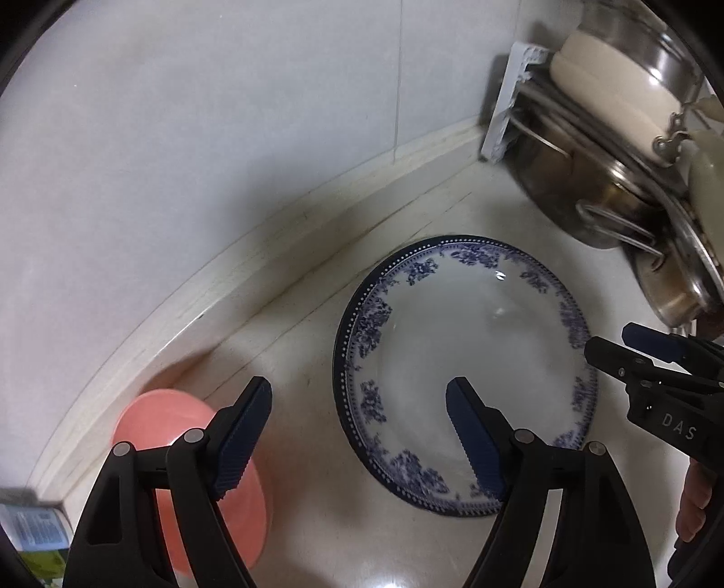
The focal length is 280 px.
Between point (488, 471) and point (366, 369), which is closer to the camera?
point (488, 471)

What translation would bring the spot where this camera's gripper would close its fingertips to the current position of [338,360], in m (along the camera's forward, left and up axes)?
(0.047, 0.013, 0.001)

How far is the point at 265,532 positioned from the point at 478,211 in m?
0.307

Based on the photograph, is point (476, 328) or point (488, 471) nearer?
point (488, 471)

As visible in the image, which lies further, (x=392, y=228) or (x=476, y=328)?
(x=392, y=228)

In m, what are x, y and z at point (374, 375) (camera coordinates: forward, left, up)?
(0.179, -0.011, -0.045)

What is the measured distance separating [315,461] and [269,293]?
125 millimetres

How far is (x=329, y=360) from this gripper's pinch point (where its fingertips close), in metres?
0.065

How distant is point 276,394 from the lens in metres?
0.183

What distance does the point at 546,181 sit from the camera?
8.44 inches

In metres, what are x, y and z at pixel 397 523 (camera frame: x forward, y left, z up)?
(0.143, -0.026, -0.144)

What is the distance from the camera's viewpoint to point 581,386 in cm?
16.2

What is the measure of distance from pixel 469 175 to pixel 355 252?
0.166m

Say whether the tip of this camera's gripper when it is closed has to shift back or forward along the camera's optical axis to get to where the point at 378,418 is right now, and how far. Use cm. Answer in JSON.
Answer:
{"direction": "forward", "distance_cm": 3.5}

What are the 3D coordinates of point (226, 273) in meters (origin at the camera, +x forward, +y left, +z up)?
(0.168, 0.086, 0.022)

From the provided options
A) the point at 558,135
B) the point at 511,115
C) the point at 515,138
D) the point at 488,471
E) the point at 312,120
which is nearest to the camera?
the point at 488,471

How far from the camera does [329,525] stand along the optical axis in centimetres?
14.4

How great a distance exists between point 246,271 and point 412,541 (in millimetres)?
217

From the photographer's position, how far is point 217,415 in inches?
3.20

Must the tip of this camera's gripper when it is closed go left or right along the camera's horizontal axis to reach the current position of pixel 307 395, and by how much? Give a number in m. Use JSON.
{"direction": "left", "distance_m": 0.035}

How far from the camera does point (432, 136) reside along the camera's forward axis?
0.213 meters

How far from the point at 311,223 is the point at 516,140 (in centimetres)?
25.9

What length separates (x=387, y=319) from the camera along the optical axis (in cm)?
19.4

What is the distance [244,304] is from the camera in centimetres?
19.0

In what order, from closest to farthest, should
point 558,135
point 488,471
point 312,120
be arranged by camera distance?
point 488,471 < point 312,120 < point 558,135

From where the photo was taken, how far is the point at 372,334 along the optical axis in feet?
0.615

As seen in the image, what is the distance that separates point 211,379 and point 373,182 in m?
0.198
